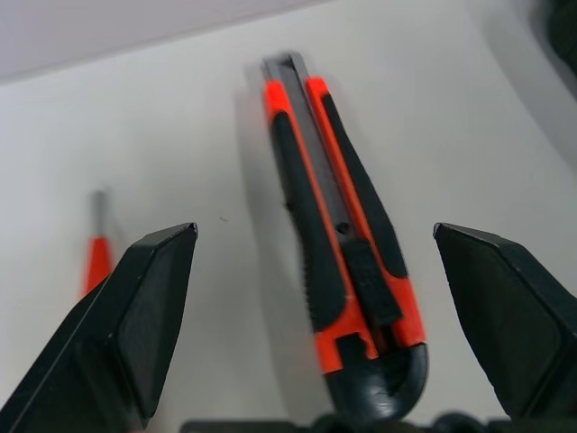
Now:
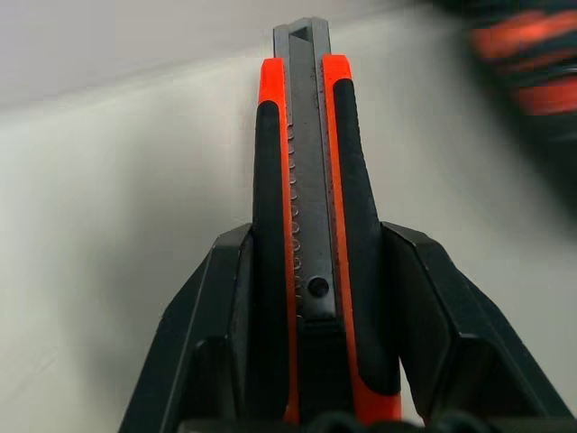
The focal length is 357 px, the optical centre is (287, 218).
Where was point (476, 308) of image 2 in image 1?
on the gripper
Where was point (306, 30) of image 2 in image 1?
moved
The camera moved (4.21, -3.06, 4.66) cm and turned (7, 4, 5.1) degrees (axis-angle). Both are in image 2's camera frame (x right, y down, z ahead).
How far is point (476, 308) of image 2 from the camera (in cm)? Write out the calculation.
Same point in image 1: it moves with the camera, so can't triangulate
Depth by eye ≈ 6.2 cm
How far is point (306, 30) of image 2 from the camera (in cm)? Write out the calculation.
Same point in image 1: it moved, so can't triangulate
Depth by eye ≈ 12.5 cm
